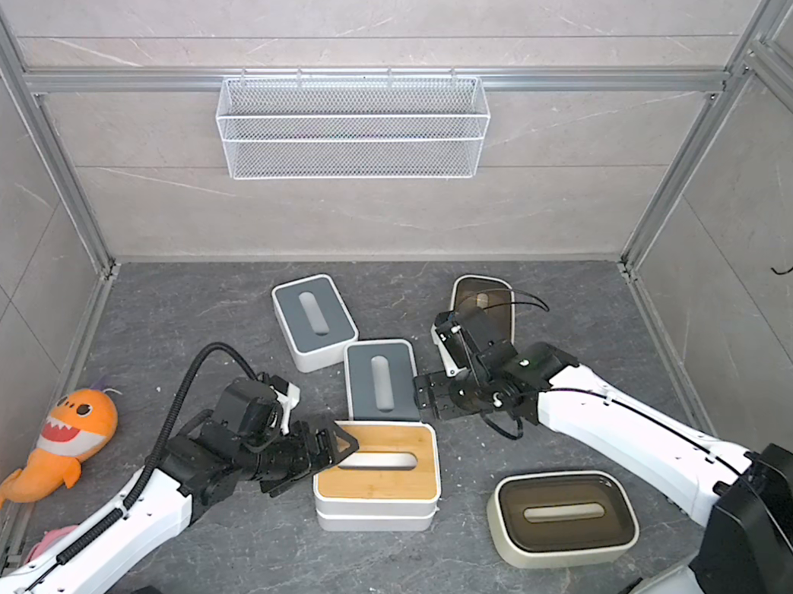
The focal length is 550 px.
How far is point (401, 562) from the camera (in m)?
0.829
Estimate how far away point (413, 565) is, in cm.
82.8
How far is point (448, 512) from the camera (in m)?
0.878
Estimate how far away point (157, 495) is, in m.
0.539
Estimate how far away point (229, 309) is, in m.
1.143
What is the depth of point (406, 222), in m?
1.199
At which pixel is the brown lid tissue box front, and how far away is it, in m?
(535, 522), 0.813 m
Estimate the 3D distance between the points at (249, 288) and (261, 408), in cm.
57.9
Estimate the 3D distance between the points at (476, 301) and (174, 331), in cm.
60.1
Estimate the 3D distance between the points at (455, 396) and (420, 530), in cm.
25.5
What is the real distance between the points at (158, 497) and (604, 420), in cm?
43.5
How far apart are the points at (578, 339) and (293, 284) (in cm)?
57.7
